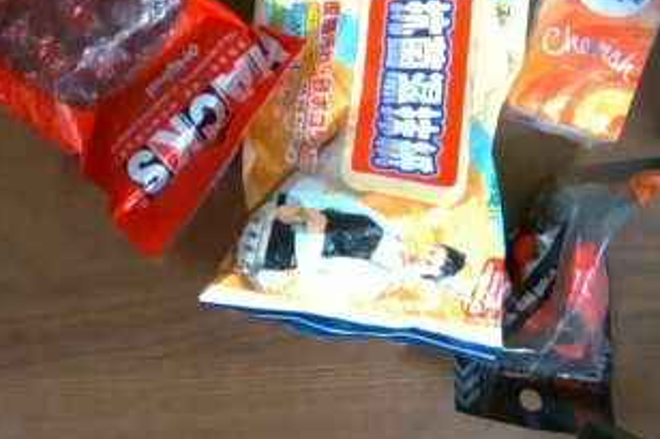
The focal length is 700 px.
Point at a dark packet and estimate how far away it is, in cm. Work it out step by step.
Position in the image: (538, 388)
Opposite edges: (524, 424), (594, 166)
Apparent size = √((594 − 524)² + (424 − 166)²) = 267 px
True size ≈ 12.0 cm
Distance = focal length × true size / apparent size = 700 × 12.0 / 267 = 31.5 cm
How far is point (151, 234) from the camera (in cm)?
29.3
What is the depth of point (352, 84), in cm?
29.8
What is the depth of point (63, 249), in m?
0.34
